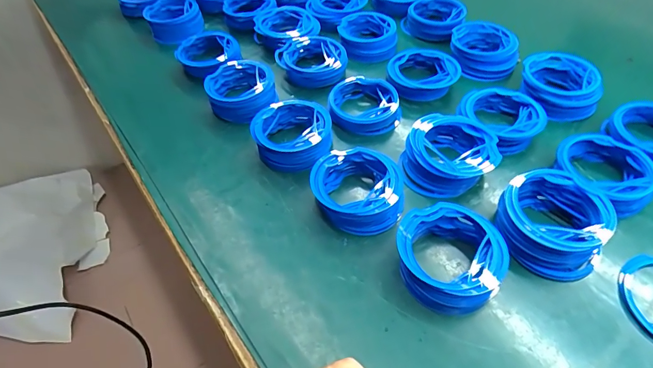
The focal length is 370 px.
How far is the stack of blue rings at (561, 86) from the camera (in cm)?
52.7
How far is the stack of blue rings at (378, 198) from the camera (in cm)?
43.3
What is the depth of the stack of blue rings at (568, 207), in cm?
38.3
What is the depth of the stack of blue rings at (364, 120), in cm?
53.5
